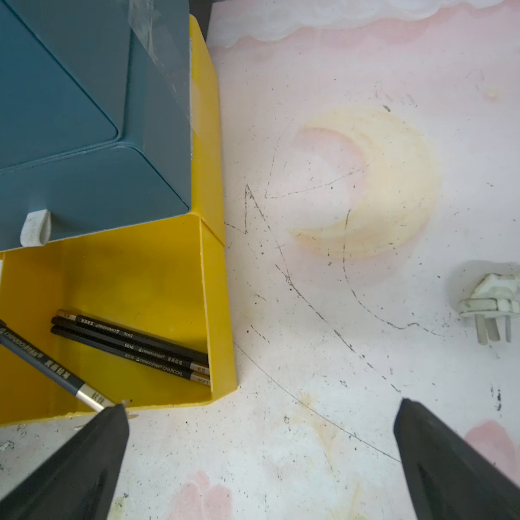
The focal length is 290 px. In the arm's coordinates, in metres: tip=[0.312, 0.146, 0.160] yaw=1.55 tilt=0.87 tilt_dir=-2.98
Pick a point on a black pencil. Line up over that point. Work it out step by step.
Black pencil: at (39, 355)
Going straight down, the gripper lands at: (298, 398)
Offset right in the image ≈ -0.119 m
Offset up in the image ≈ 0.022 m
Image right, in the arm's axes = (cos(yaw), sin(yaw)) = (cos(1.55), sin(1.55)) = (0.021, 1.000)
Image up, in the arm's axes = (-sin(yaw), cos(yaw)) = (-1.000, 0.021)
Move = offset right × image right + offset up × image up = -0.119 × (0.021, 1.000) + 0.022 × (-1.000, 0.021) = (-0.024, -0.119) m
Target = tip + move = (0.312, 0.146) + (-0.024, -0.119) = (0.288, 0.027) m
Length of the move = √((-0.024)² + (-0.119)²) = 0.121 m
Lined up to begin with (within 0.02 m)? 0.121 ≥ 0.02, so no
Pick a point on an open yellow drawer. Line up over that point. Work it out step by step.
Open yellow drawer: at (117, 279)
Going straight down, the gripper lands at: (298, 398)
Offset right in the image ≈ -0.174 m
Offset up in the image ≈ 0.097 m
Image right, in the arm's axes = (cos(yaw), sin(yaw)) = (cos(1.55), sin(1.55)) = (0.021, 1.000)
Image up, in the arm's axes = (-sin(yaw), cos(yaw)) = (-1.000, 0.021)
Move = offset right × image right + offset up × image up = -0.174 × (0.021, 1.000) + 0.097 × (-1.000, 0.021) = (-0.101, -0.172) m
Target = tip + move = (0.312, 0.146) + (-0.101, -0.172) = (0.211, -0.026) m
Length of the move = √((-0.101)² + (-0.172)²) = 0.199 m
Lined up to begin with (within 0.02 m)? 0.199 ≥ 0.02, so no
